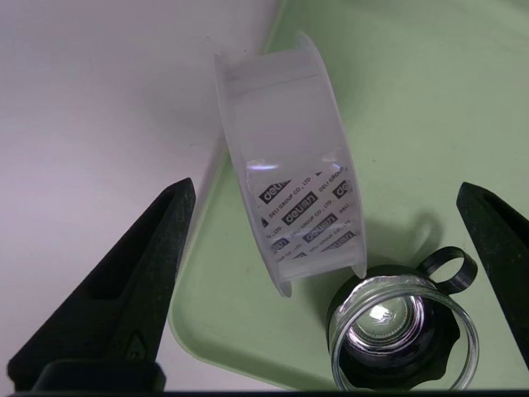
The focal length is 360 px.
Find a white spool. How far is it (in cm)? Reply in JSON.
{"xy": [286, 165], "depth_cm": 11.1}
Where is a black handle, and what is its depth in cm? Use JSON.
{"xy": [468, 275], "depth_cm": 18.6}
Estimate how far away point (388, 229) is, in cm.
22.1
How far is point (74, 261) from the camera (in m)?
0.214
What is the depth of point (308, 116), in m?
0.110
